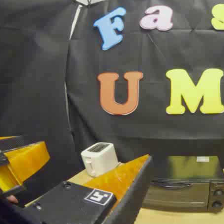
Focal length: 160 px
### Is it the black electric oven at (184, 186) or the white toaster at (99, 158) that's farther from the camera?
the white toaster

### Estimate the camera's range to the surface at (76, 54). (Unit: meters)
1.043 m

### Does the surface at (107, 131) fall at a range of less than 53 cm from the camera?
no

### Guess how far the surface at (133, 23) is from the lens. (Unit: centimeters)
92.2 cm

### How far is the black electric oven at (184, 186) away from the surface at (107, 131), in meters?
0.731 m

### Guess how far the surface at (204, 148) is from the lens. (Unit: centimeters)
78.1 cm

